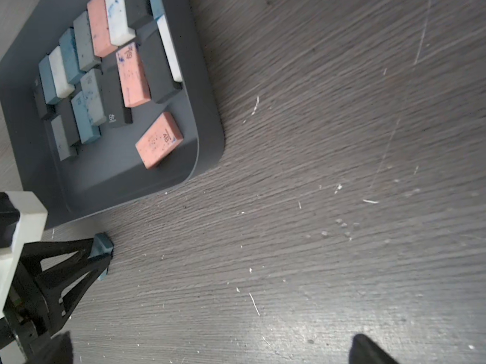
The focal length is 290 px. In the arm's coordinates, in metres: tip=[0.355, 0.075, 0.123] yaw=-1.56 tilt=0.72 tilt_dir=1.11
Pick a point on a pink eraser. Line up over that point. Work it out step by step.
Pink eraser: at (160, 139)
Going straight down, the gripper lands at: (326, 246)
Gap right in the picture ≈ -0.134 m
Gap up in the picture ≈ 0.060 m
Picture right, in the arm's axes = (cos(yaw), sin(yaw)) = (cos(-1.56), sin(-1.56)) = (0.011, -1.000)
Picture up, in the arm's axes = (-sin(yaw), cos(yaw)) = (1.000, 0.011)
Move = gap right × picture right + gap up × picture up = -0.134 × (0.011, -1.000) + 0.060 × (1.000, 0.011) = (0.059, 0.135) m
Target = tip + move = (0.355, 0.075) + (0.059, 0.135) = (0.414, 0.210) m
Distance to move = √(0.059² + 0.135²) = 0.147 m
Already lined up (within 0.02 m)? 0.147 ≥ 0.02, so no
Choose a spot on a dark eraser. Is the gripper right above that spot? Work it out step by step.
Dark eraser: at (166, 88)
Going straight down, the gripper lands at: (326, 246)
Gap right in the picture ≈ -0.125 m
Gap up in the picture ≈ 0.098 m
Picture right, in the arm's axes = (cos(yaw), sin(yaw)) = (cos(-1.56), sin(-1.56)) = (0.011, -1.000)
Picture up, in the arm's axes = (-sin(yaw), cos(yaw)) = (1.000, 0.011)
Move = gap right × picture right + gap up × picture up = -0.125 × (0.011, -1.000) + 0.098 × (1.000, 0.011) = (0.097, 0.126) m
Target = tip + move = (0.355, 0.075) + (0.097, 0.126) = (0.452, 0.201) m
Distance to move = √(0.097² + 0.126²) = 0.159 m
Lined up (within 0.02 m)? 0.159 ≥ 0.02, so no
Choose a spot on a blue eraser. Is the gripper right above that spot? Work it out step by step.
Blue eraser: at (66, 41)
Going straight down, the gripper lands at: (326, 246)
Gap right in the picture ≈ -0.266 m
Gap up in the picture ≈ 0.152 m
Picture right, in the arm's axes = (cos(yaw), sin(yaw)) = (cos(-1.56), sin(-1.56)) = (0.011, -1.000)
Picture up, in the arm's axes = (-sin(yaw), cos(yaw)) = (1.000, 0.011)
Move = gap right × picture right + gap up × picture up = -0.266 × (0.011, -1.000) + 0.152 × (1.000, 0.011) = (0.149, 0.268) m
Target = tip + move = (0.355, 0.075) + (0.149, 0.268) = (0.504, 0.343) m
Distance to move = √(0.149² + 0.268²) = 0.307 m
Lined up (within 0.02 m)? 0.307 ≥ 0.02, so no
